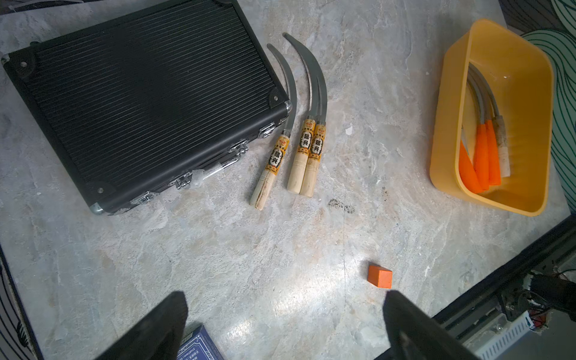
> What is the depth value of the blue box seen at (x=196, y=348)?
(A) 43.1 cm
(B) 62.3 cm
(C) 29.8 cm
(C)
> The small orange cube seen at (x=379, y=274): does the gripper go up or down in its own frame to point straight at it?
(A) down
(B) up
(A)
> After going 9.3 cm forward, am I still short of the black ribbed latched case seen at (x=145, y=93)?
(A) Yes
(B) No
(A)
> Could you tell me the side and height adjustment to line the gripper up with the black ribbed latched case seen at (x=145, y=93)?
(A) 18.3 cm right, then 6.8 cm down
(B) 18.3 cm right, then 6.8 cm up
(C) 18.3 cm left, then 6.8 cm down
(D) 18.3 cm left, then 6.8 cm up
(D)
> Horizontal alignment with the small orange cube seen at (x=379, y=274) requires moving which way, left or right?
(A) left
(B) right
(B)
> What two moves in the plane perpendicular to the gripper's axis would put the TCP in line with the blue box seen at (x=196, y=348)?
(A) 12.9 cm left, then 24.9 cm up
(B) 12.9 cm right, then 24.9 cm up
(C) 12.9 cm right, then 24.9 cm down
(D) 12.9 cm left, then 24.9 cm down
(D)
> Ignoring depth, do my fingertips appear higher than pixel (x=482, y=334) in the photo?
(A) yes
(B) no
(A)
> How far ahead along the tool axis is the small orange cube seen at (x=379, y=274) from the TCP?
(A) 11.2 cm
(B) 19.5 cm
(B)
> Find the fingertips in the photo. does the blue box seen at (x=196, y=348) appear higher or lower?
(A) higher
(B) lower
(B)
